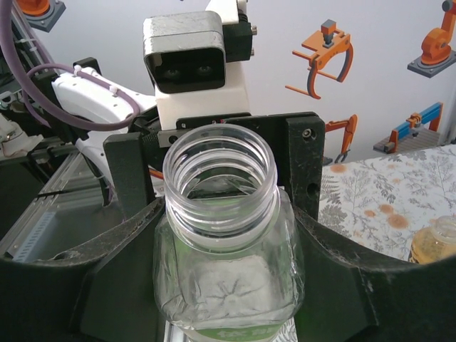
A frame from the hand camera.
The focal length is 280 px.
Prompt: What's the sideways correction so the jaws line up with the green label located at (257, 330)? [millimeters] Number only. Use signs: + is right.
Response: +13

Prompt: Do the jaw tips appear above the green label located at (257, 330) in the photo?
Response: yes

